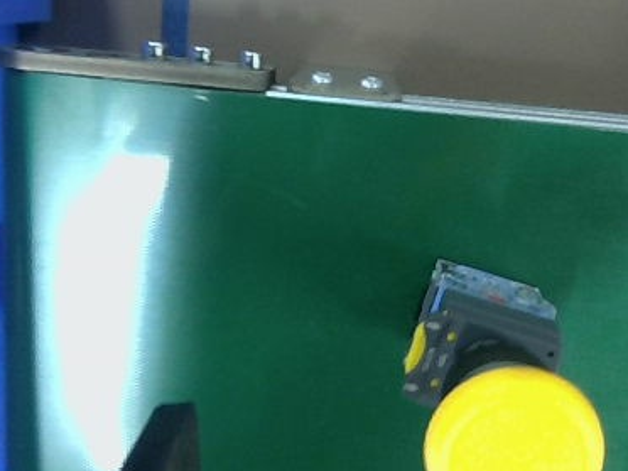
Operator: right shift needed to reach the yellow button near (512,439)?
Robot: Yes
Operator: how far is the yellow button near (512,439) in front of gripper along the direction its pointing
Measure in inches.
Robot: About 0.5 inches.
